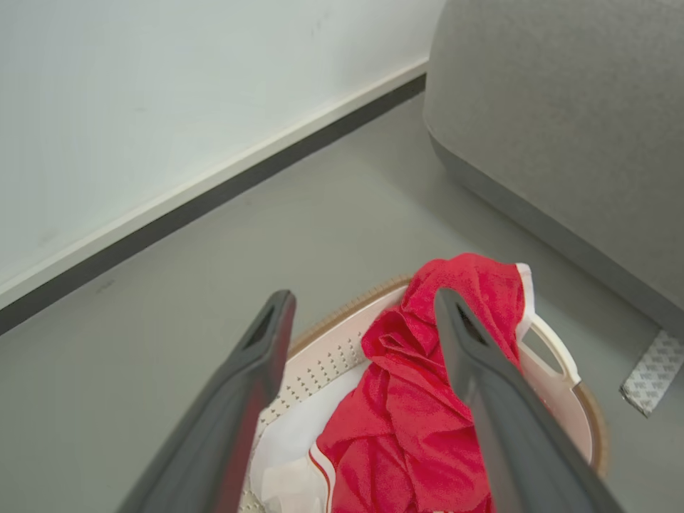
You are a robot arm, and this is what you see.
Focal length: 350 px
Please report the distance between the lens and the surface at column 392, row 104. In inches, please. 29.6 inches
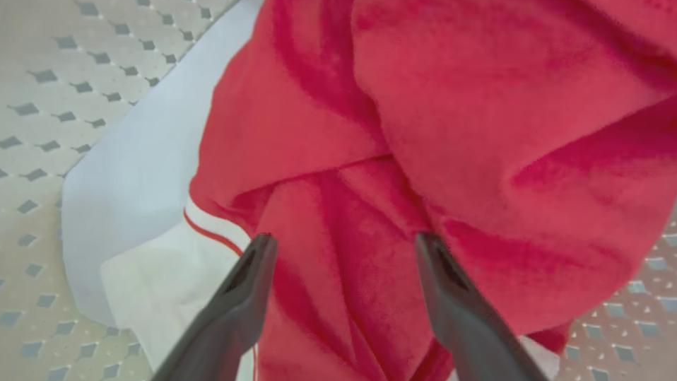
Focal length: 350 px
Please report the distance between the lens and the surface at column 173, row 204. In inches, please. 6.8 inches
